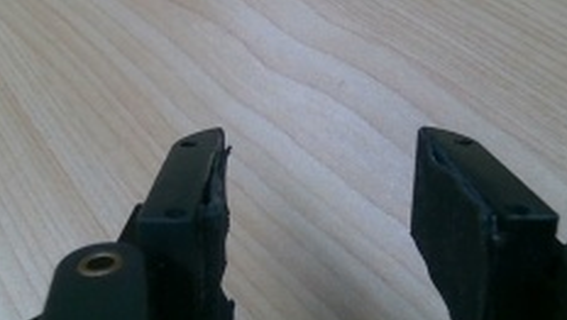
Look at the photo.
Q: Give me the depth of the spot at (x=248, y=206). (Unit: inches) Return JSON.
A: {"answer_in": 5.9}
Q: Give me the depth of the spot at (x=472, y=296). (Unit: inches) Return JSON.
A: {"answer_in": 3.0}
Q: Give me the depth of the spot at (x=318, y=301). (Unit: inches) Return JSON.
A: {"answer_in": 5.3}
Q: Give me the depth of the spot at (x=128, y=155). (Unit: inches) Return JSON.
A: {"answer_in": 6.3}
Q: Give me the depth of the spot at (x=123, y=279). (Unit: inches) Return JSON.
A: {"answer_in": 2.5}
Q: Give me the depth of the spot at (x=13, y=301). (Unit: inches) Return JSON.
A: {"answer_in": 5.6}
